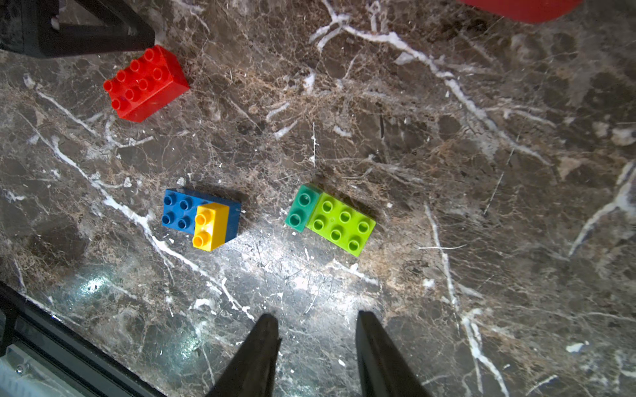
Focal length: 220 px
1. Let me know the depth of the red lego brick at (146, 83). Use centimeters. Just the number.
18.6
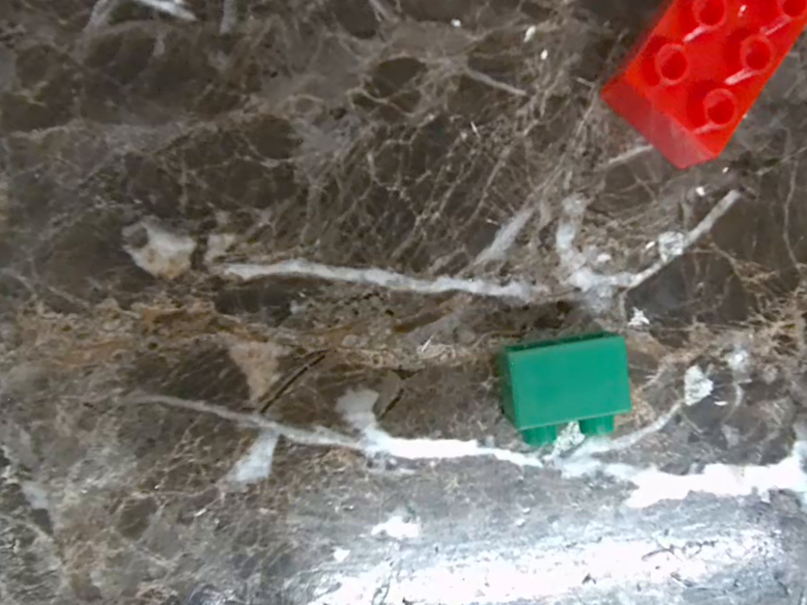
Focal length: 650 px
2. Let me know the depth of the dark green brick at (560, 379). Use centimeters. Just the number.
16.7
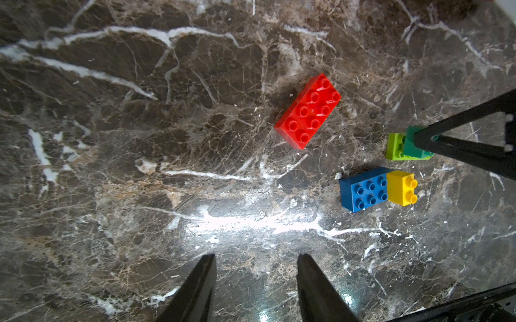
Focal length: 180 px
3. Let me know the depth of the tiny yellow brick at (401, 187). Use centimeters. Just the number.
19.3
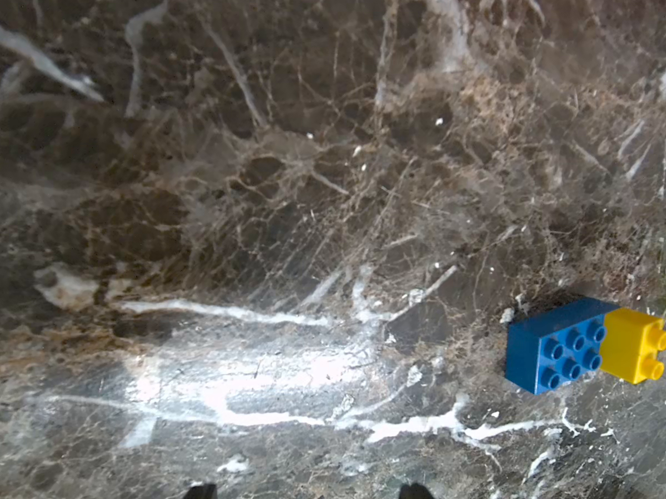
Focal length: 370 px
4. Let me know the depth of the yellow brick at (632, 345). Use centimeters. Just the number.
19.2
